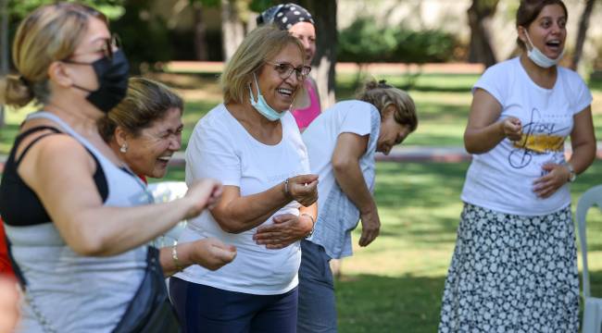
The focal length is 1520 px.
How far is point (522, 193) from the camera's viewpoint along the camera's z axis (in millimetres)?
7591

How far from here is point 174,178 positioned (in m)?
22.0

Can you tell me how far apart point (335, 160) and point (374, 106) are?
32cm

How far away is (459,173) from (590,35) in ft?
138

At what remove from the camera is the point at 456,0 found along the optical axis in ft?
245

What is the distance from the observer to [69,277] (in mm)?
3994

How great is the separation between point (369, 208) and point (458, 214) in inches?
451

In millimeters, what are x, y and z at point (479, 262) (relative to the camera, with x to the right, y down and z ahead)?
(899, 483, 7653)

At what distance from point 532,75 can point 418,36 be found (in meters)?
49.4

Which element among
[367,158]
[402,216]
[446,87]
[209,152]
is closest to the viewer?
[209,152]

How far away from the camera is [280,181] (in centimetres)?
575

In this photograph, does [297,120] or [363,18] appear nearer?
[297,120]

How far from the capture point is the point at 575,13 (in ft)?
185

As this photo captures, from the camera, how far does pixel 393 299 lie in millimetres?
11765

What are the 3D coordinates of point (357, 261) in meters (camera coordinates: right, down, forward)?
(0.54, 0.89, 14.30)

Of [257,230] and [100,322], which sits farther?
[257,230]

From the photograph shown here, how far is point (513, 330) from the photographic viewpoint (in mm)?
7614

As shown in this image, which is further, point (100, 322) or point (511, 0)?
point (511, 0)

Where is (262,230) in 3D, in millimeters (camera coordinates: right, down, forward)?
(-145, 243, 5728)

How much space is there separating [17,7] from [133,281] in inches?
1565

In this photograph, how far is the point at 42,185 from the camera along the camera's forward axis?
12.3ft

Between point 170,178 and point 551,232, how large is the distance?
47.8ft

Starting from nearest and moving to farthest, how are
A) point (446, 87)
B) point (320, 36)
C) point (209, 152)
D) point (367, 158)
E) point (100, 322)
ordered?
point (100, 322) → point (209, 152) → point (367, 158) → point (320, 36) → point (446, 87)
